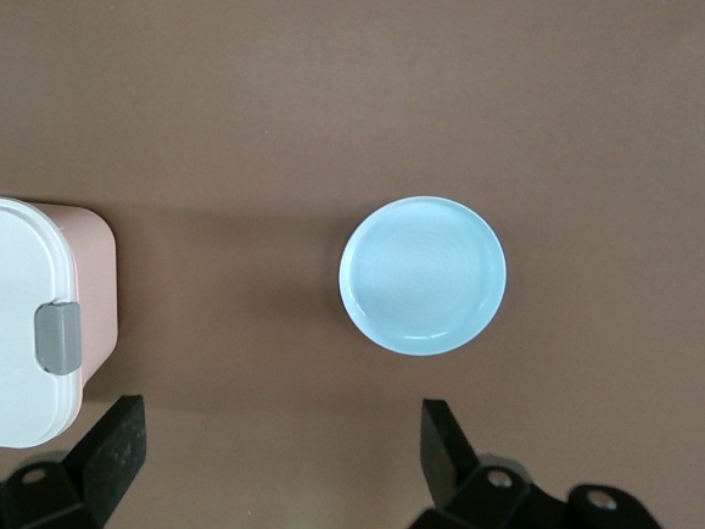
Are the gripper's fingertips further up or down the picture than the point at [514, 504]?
up
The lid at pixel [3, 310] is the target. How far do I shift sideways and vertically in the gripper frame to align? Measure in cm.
left by 26.7, down by 3.3
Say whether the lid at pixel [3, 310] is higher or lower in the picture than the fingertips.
higher
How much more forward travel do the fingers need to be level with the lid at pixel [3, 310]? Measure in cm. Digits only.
25.1
